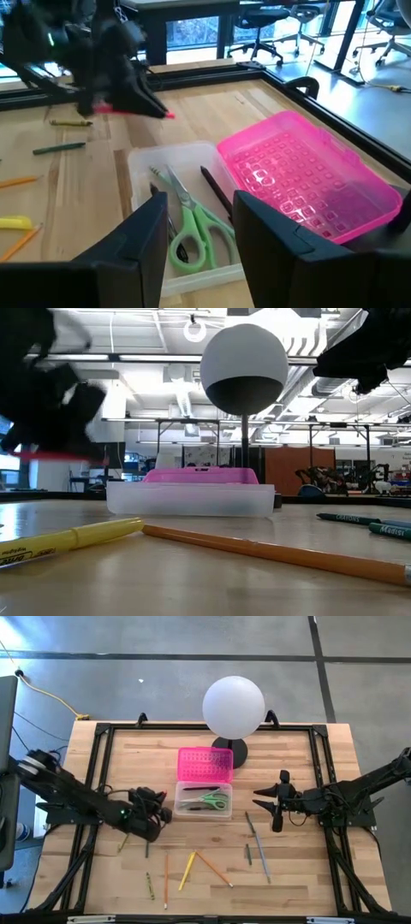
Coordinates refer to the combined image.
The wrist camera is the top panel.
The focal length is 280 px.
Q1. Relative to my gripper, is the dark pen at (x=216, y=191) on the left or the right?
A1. right

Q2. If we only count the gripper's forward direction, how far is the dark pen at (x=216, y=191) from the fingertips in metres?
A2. 0.243 m

